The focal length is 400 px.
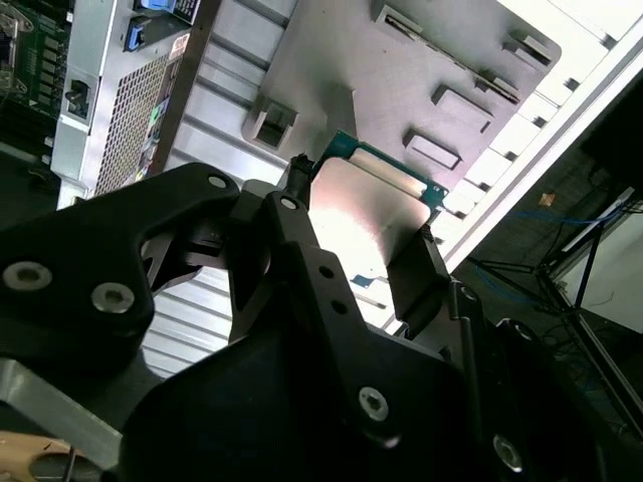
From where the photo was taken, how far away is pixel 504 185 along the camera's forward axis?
0.416 m

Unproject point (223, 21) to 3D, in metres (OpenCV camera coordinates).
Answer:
(-0.082, -0.184, 0.334)

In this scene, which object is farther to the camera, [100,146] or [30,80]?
[30,80]

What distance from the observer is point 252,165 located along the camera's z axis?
410mm

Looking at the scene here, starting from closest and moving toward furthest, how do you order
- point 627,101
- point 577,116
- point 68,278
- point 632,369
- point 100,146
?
point 68,278 → point 100,146 → point 577,116 → point 627,101 → point 632,369

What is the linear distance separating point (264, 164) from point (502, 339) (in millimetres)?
333

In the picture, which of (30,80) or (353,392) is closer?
(353,392)

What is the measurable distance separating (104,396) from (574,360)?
6.835ft

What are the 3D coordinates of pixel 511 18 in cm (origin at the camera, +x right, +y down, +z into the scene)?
(15.7, -18.1, 32.1)

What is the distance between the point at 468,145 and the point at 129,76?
298 mm

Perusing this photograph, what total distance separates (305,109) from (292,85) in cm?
2.4

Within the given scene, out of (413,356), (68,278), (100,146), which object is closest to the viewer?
(68,278)

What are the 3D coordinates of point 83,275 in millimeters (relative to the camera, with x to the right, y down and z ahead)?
(-39, 6, 65)

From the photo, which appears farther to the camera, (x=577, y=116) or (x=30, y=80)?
(x=577, y=116)

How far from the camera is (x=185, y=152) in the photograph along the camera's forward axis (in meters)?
0.403

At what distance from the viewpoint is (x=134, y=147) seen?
1.040 feet

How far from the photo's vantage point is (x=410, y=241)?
0.153 m

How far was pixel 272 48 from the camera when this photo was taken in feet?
1.133

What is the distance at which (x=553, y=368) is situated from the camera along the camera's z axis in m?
0.103

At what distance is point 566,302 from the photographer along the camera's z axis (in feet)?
4.078

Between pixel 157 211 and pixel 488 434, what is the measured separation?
0.262 feet

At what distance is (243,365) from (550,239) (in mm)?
1632

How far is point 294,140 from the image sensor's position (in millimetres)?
387
